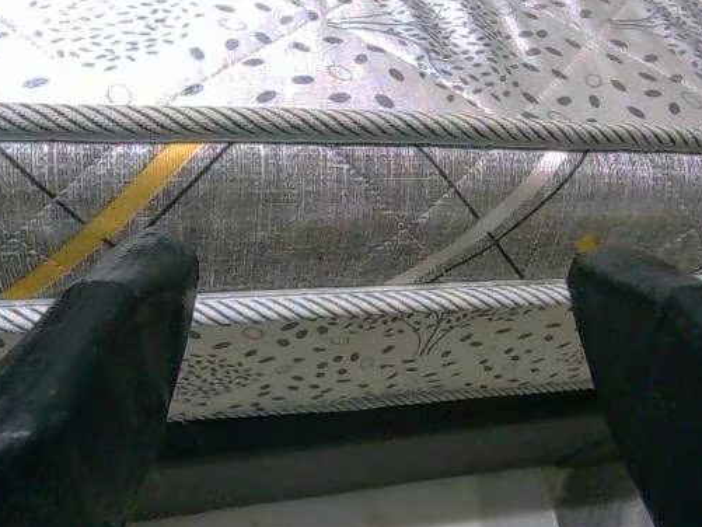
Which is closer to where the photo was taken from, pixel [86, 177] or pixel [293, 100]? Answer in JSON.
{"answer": "pixel [86, 177]"}
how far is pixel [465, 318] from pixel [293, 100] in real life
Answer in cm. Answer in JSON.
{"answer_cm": 13.2}
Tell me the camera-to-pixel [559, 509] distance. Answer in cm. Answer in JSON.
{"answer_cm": 61.7}
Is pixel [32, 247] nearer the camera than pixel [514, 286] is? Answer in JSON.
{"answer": true}
